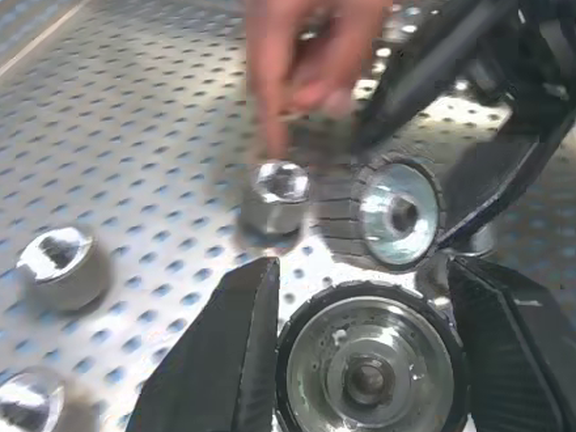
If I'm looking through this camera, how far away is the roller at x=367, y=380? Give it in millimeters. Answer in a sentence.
From the viewpoint of this photo, the roller at x=367, y=380 is 92 mm away.
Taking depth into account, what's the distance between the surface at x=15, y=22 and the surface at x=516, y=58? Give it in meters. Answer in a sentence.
The 3D distance between the surface at x=15, y=22 and the surface at x=516, y=58 comes to 0.337 m.
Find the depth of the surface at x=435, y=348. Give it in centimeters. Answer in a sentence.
In camera coordinates, the surface at x=435, y=348 has a depth of 9.2 cm.
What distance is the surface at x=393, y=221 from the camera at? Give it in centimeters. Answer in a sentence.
The surface at x=393, y=221 lies at roughly 14.4 cm from the camera.
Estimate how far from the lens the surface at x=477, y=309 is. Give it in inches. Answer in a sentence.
The camera sees the surface at x=477, y=309 at a depth of 3.5 in.
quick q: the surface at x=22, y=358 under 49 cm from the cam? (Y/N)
Y
